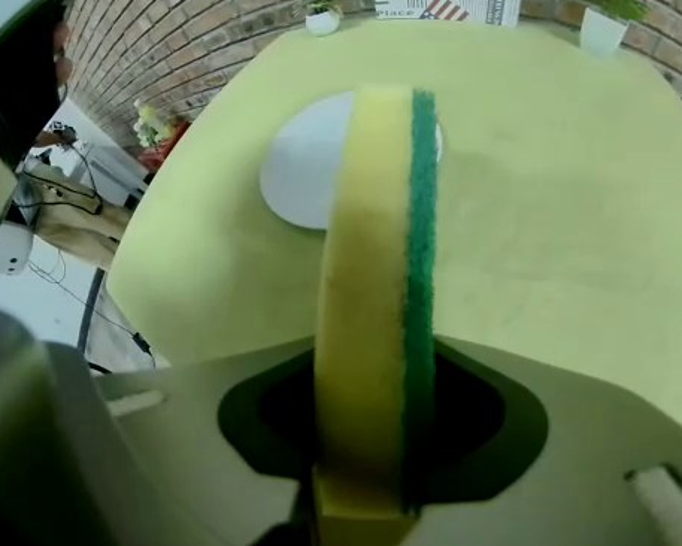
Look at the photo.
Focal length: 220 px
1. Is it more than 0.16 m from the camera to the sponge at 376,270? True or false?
False
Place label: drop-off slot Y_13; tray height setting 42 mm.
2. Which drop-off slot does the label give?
Y_13
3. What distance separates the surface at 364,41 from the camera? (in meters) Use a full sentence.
In this image, the depth of the surface at 364,41 is roughly 0.233 m.
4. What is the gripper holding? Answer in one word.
Sponge
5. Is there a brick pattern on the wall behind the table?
Yes, there is.
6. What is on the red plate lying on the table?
The plate on the table is white, not red.
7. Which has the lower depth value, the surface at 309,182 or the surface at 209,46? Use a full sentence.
The nearer to the camera, of the surface at 309,182 and the surface at 209,46, is the surface at 309,182.
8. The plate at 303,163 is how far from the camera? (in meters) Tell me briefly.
The plate at 303,163 sits 0.180 m from the camera.
